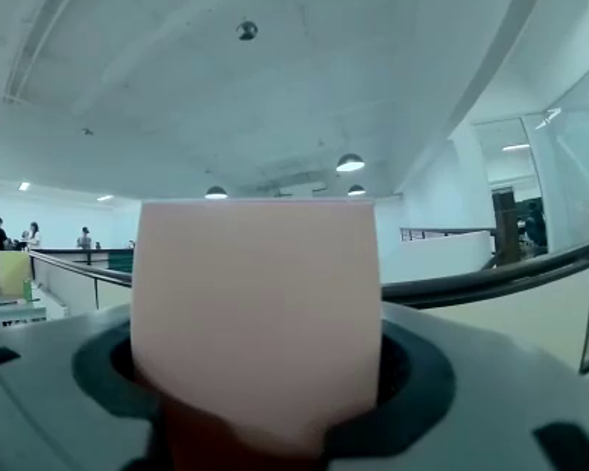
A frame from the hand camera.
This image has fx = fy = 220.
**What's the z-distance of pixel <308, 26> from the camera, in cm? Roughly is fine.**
188 centimeters.

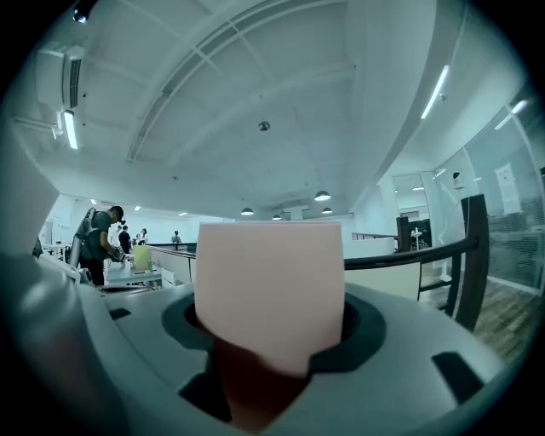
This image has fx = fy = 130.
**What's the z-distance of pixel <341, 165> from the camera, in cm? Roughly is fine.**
394 centimeters.

